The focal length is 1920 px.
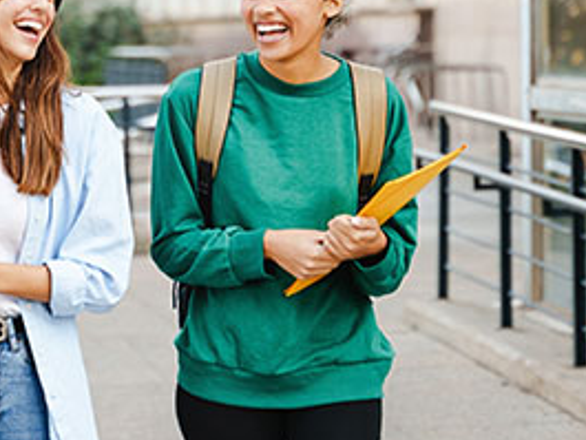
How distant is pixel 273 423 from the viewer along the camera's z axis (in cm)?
363

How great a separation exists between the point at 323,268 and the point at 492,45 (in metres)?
16.9

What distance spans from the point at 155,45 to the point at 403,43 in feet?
33.2

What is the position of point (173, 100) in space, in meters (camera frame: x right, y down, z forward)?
(-0.22, -0.22, 3.58)

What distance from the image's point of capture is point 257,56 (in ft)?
12.0

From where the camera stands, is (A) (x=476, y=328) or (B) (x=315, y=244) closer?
(B) (x=315, y=244)

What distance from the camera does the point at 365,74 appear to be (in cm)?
371

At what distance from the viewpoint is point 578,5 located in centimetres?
906

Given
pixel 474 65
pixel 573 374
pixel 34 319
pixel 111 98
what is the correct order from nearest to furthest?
pixel 34 319, pixel 573 374, pixel 111 98, pixel 474 65

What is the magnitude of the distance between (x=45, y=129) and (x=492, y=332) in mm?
5691

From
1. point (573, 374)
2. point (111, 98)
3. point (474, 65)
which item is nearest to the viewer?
point (573, 374)

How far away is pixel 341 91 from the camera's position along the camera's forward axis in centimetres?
366

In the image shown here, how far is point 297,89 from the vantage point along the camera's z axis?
363 cm

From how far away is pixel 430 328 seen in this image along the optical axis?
9.45 metres

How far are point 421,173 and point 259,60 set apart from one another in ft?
1.44

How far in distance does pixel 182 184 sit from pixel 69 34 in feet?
83.3

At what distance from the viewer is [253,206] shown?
3.59 metres

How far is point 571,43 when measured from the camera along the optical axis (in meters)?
9.08

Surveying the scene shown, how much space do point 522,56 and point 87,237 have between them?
627 centimetres

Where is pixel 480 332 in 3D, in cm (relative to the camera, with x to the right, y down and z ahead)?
(86, 52, 888)

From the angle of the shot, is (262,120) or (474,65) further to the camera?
(474,65)

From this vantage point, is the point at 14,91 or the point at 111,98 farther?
the point at 111,98

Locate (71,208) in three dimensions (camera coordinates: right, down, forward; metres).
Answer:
(-0.40, -0.02, 3.46)
